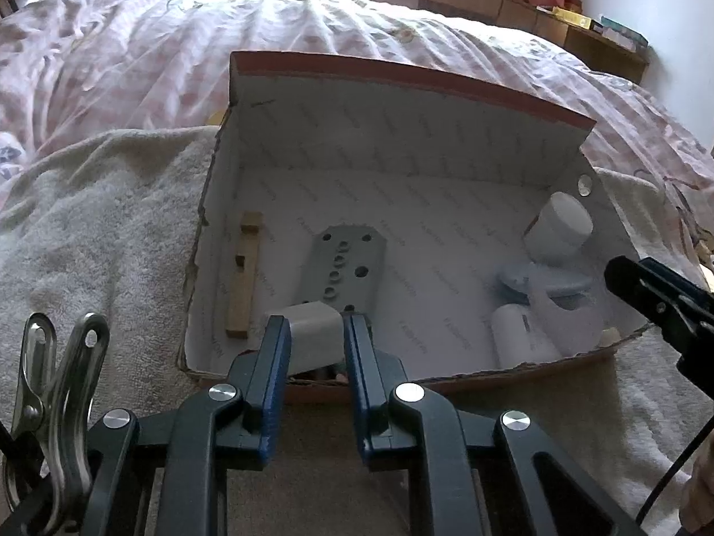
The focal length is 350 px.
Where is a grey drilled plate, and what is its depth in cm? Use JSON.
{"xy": [344, 265], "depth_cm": 18.5}
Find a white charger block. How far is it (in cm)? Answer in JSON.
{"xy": [316, 324], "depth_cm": 13.7}
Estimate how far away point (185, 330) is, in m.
0.12
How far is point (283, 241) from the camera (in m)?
0.21
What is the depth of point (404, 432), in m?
0.07
